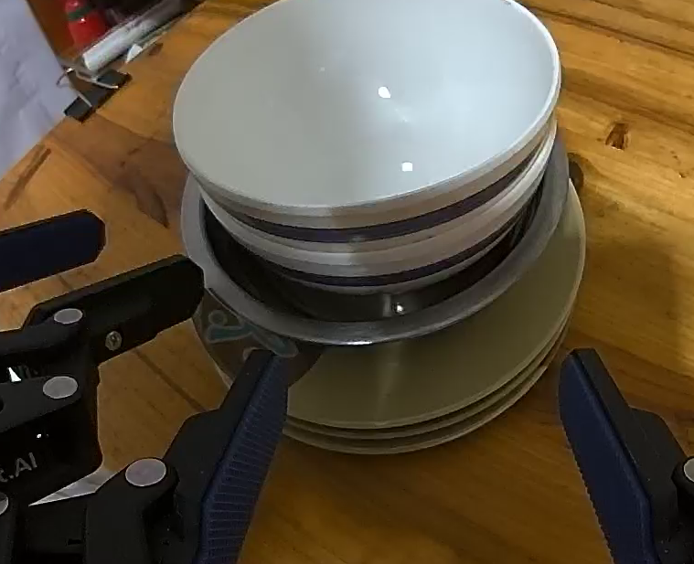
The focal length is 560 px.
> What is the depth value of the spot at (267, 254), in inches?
About 5.7 in
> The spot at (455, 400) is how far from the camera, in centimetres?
About 16.2 cm
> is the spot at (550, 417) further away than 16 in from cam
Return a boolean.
False
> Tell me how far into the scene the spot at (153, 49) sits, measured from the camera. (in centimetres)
About 38.6 cm
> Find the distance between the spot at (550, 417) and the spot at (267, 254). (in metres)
About 0.113 m
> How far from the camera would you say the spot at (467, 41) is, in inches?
About 6.7 in
